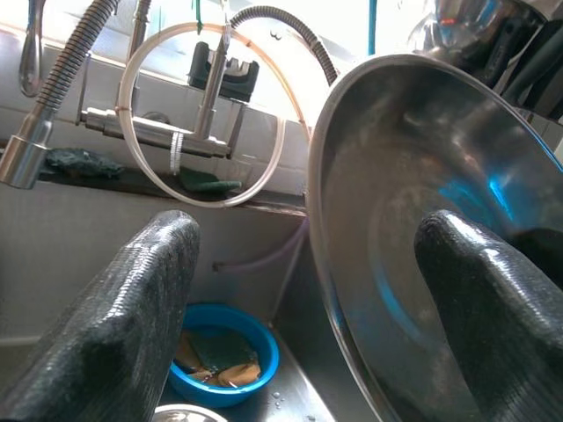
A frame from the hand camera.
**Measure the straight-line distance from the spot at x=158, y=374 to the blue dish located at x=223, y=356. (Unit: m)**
Roughly 0.459 meters in a straight line.

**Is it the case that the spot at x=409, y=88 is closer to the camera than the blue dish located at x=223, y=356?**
yes

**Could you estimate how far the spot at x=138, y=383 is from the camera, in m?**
The camera is 0.061 meters from the spot at x=138, y=383.

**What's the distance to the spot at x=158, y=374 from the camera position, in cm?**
The spot at x=158, y=374 sits about 7.1 centimeters away.

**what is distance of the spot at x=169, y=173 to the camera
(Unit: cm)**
I'd estimate 45.8 centimeters.

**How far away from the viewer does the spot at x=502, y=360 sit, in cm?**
Looks like 6.4 centimeters.

